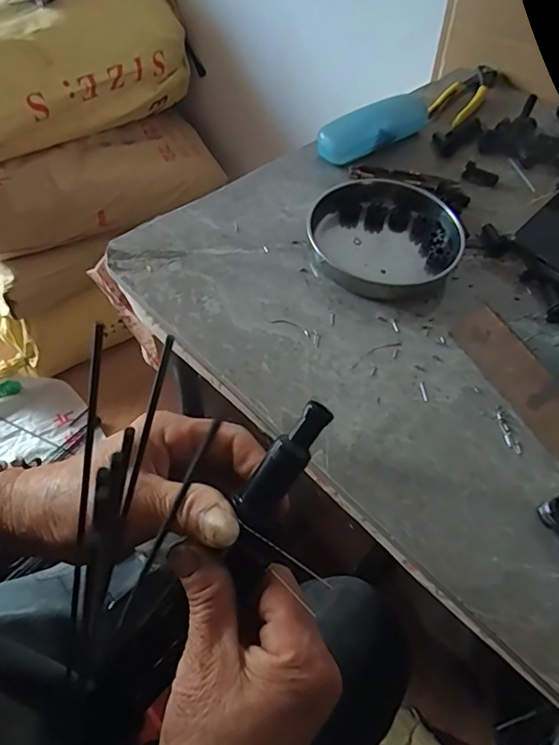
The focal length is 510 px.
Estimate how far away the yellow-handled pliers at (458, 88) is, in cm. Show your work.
Edges: (430, 118), (484, 65)
Physical size across the view ≈ 9.7 cm
Apparent size = sqrt((484 - 430)^2 + (118 - 65)^2) = 76 px
Depth = focal length * physical size / apparent size = 510 * 9.7 / 76 = 65.1 cm
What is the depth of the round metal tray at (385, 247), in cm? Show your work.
Edges: (307, 238), (465, 238)
Physical size across the view ≈ 14.8 cm
Apparent size = 465 - 307 = 158 px
Depth = focal length * physical size / apparent size = 510 * 14.8 / 158 = 47.8 cm
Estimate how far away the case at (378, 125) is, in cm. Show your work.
Edges: (317, 153), (425, 104)
Physical size across the view ≈ 13.5 cm
Apparent size = sqrt((425 - 317)^2 + (153 - 104)^2) = 119 px
Depth = focal length * physical size / apparent size = 510 * 13.5 / 119 = 57.9 cm
